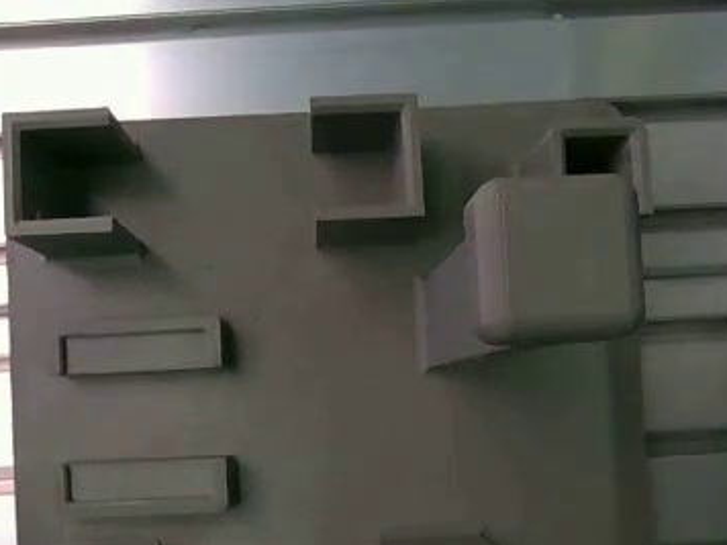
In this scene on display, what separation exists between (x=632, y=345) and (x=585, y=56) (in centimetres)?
10.5

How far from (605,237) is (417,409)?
0.469 ft

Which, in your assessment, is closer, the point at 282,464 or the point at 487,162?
the point at 282,464

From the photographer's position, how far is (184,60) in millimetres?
295

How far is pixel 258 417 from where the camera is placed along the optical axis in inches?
10.68

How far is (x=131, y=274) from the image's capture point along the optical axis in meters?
0.276

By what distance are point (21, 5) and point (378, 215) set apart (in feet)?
0.523

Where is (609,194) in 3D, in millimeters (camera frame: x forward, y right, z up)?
(146, 43, 13)

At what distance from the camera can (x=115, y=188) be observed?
11.06 inches

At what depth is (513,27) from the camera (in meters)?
0.304

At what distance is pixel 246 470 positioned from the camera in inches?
10.58

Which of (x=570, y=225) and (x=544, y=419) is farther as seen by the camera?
(x=544, y=419)

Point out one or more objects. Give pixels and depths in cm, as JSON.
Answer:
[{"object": "grey fixture", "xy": [276, 399], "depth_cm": 27.2}]

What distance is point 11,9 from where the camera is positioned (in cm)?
29.6

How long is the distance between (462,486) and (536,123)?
12.9 cm

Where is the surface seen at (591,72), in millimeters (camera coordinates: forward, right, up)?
(304, 81, 70)

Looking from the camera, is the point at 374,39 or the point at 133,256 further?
the point at 374,39

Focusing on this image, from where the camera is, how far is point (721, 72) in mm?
307
